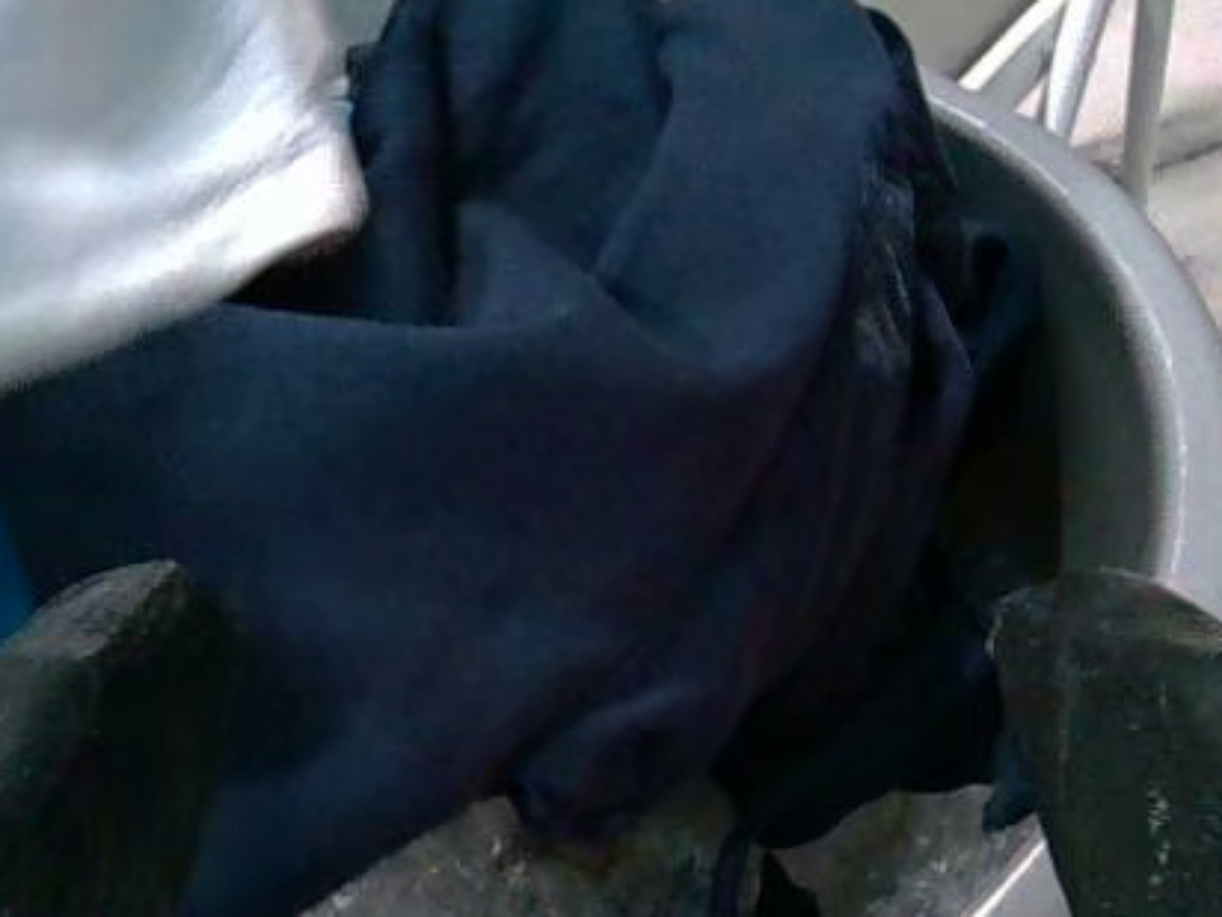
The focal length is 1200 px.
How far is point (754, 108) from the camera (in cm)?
20.1
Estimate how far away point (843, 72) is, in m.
0.21
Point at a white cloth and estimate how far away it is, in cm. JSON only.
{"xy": [1, 120], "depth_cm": 15.4}
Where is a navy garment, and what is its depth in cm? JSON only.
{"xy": [556, 482], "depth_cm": 16.6}
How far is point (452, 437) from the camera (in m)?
0.16
